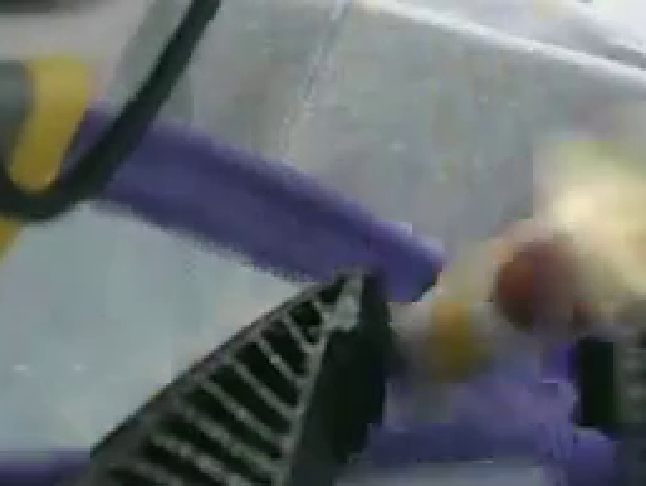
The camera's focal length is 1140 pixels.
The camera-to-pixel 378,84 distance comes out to 22.7 inches.
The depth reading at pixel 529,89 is 22.0 inches.
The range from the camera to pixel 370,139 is 22.7 inches.
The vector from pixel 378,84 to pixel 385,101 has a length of 0.4 inches.
